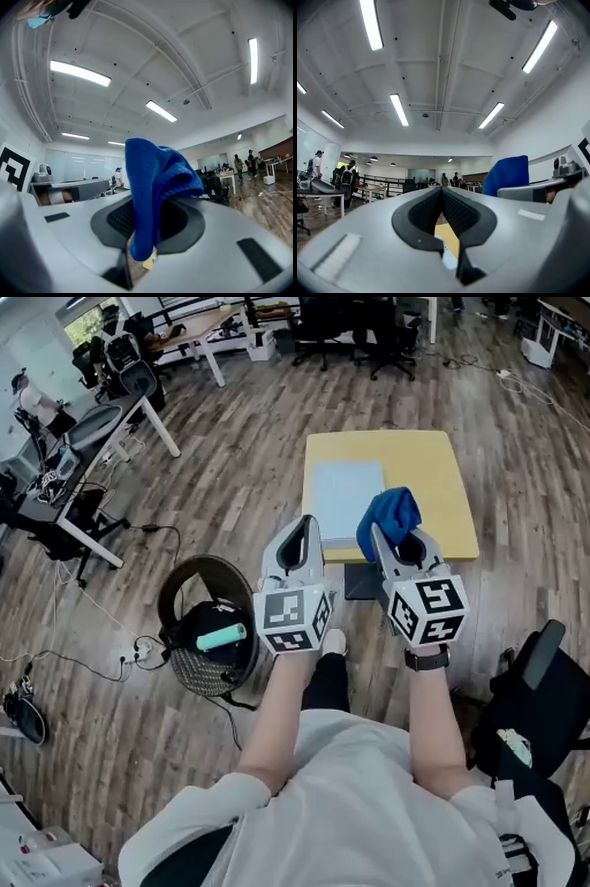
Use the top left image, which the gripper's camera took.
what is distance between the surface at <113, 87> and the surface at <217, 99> I'd say 375.6 centimetres.
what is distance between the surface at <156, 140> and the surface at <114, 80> I'd say 359.6 centimetres.
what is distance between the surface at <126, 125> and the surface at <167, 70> I'd say 323.4 centimetres.
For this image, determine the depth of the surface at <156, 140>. Roughly 492.9 centimetres.
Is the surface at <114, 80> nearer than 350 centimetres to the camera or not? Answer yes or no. Yes
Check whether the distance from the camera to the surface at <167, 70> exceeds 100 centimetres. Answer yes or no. Yes
